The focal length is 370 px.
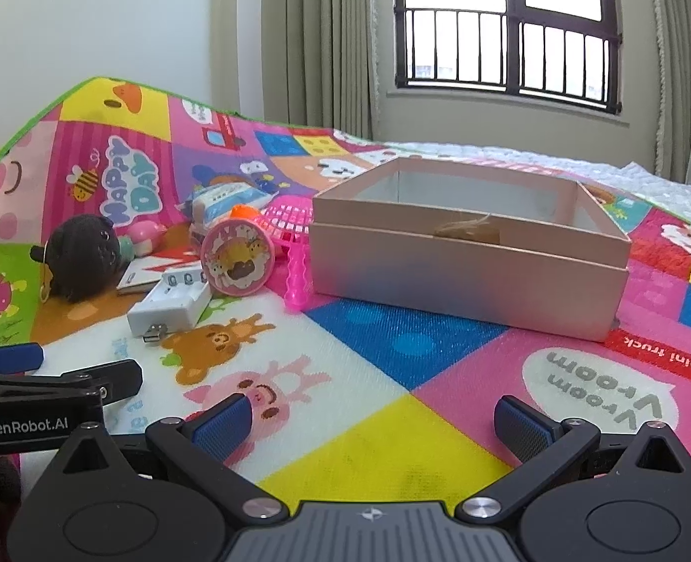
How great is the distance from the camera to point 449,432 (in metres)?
0.14

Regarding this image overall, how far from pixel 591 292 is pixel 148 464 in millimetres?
220

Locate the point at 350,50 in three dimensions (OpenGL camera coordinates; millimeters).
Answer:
(6, 1308, -1829)

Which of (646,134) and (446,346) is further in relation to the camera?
(646,134)

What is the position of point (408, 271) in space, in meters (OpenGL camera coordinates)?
(0.038, 0.006, -0.222)

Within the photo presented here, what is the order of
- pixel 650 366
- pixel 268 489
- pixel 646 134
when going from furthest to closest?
pixel 646 134, pixel 650 366, pixel 268 489

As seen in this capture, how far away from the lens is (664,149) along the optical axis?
1.48 metres

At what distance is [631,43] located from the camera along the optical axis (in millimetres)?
1392

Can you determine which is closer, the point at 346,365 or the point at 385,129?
the point at 346,365

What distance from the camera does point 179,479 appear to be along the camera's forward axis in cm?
6.7

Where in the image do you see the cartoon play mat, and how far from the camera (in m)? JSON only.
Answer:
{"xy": [417, 452], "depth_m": 0.131}

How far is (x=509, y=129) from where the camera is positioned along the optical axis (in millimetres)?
1899

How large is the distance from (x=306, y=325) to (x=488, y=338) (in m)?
0.11

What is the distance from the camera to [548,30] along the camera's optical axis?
161.1cm

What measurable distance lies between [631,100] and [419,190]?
222.4 cm

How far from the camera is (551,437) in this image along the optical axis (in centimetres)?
8.3

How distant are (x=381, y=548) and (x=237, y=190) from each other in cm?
40.4

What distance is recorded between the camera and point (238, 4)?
1256mm
